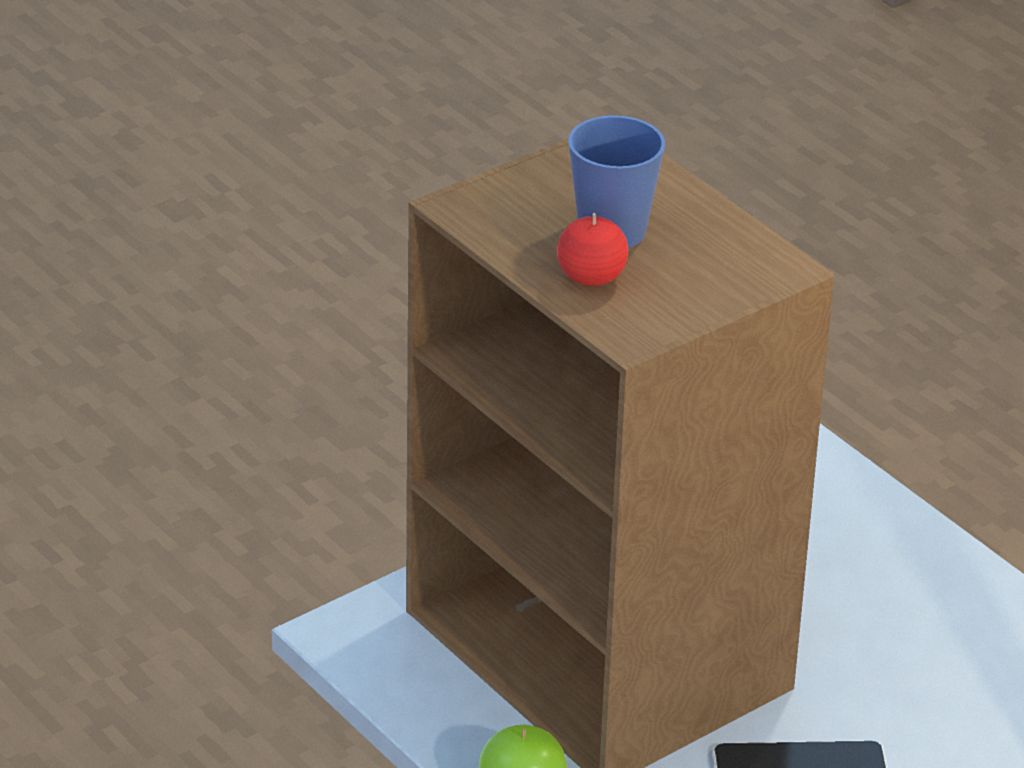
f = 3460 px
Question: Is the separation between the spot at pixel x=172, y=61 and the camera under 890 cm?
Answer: Yes

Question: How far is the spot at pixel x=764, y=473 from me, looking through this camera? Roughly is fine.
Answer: 305 cm

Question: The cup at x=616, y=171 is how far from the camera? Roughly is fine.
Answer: 293 cm

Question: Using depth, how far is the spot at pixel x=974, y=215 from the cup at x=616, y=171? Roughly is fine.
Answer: 224 cm

